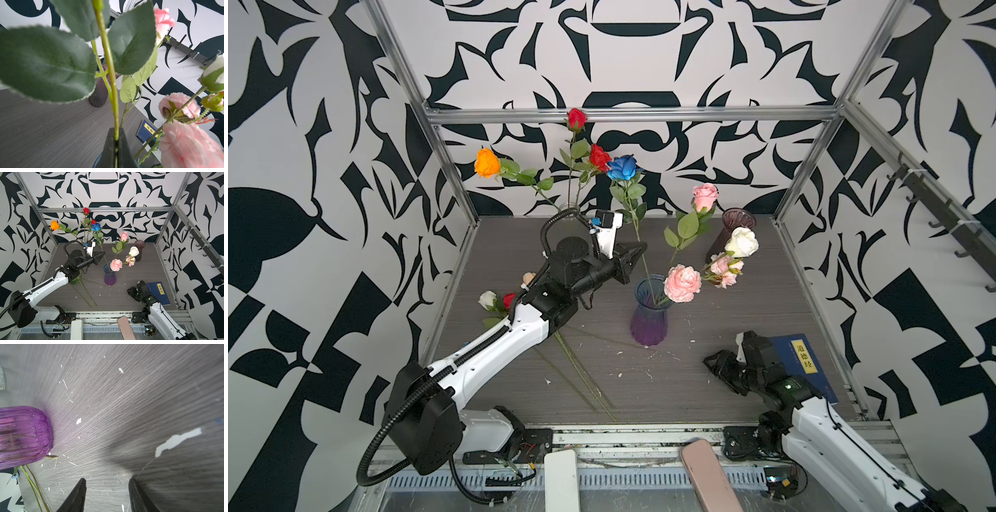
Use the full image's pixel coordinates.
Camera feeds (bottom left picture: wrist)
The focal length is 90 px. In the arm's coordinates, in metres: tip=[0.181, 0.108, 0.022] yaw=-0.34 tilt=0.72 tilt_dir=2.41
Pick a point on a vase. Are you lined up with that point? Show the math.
Vase: at (12, 437)
Where the gripper would land if lowered straight down: (116, 473)
Offset right in the picture: about -0.148 m
Offset up in the picture: about 0.027 m
Picture right, in the arm's axes = (cos(yaw), sin(yaw)) = (cos(-0.34), sin(-0.34)) = (0.943, -0.333)
Picture up, in the arm's axes = (-sin(yaw), cos(yaw)) = (0.333, 0.943)
Move = offset right * picture right + offset up * picture up = -0.148 * (0.943, -0.333) + 0.027 * (0.333, 0.943) = (-0.131, 0.075) m
Goal = tip + move = (0.181, 0.108) + (-0.131, 0.075) = (0.050, 0.183) m
Distance to move = sqrt((-0.131)^2 + 0.075^2) = 0.151 m
Lined up (within 0.02 m)? 0.151 >= 0.02, so no
